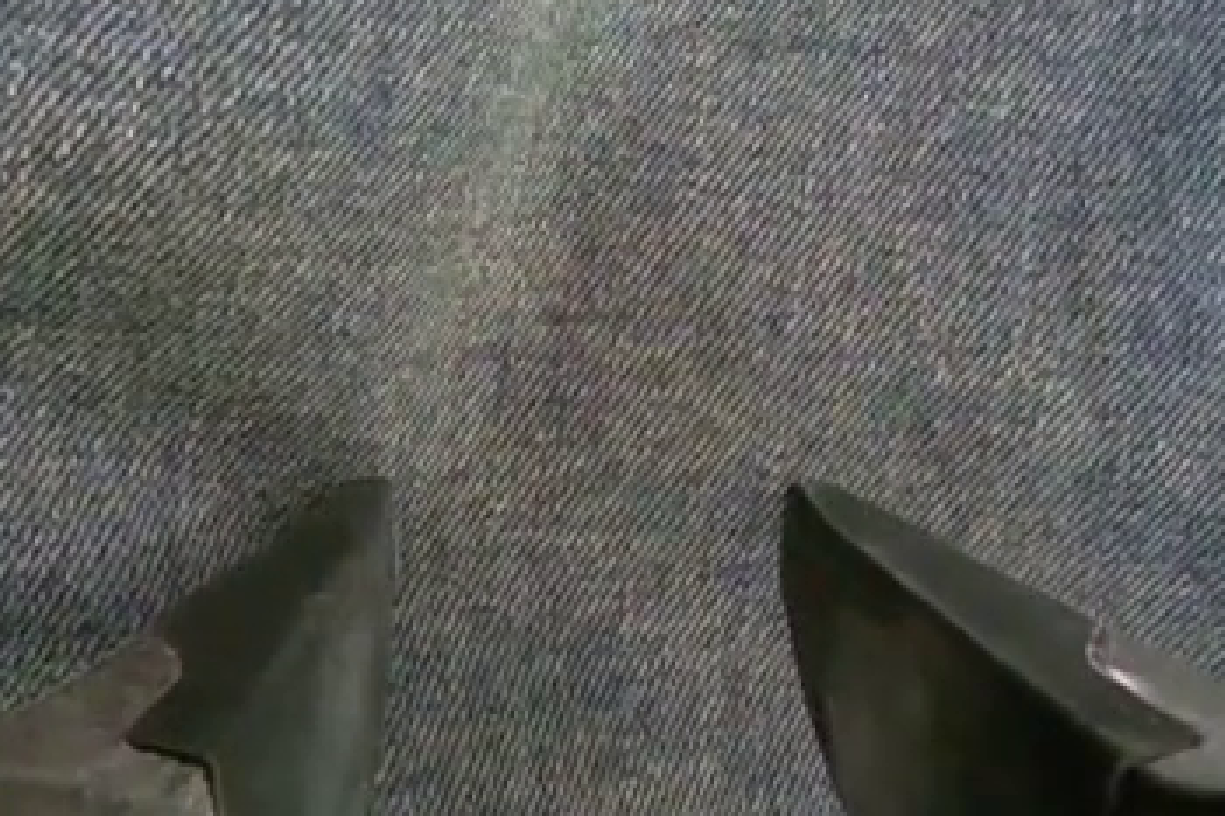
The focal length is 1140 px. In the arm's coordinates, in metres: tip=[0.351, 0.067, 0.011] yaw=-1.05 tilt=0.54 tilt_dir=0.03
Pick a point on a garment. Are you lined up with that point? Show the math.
Garment: pixel (92, 120)
Spot straight below the gripper: (544, 534)
Offset right in the image ≈ -0.047 m
Offset up in the image ≈ 0.041 m
Image right, in the arm's axes = (cos(yaw), sin(yaw)) = (cos(-1.05), sin(-1.05)) = (0.498, -0.867)
Image up, in the arm's axes = (-sin(yaw), cos(yaw)) = (0.867, 0.498)
Move = offset right × image right + offset up × image up = -0.047 × (0.498, -0.867) + 0.041 × (0.867, 0.498) = (0.012, 0.061) m
New position = tip + move = (0.351, 0.067) + (0.012, 0.061) = (0.363, 0.128) m
Distance to move = √(0.012² + 0.061²) = 0.062 m
Lined up (within 0.02 m)? 0.062 ≥ 0.02, so no
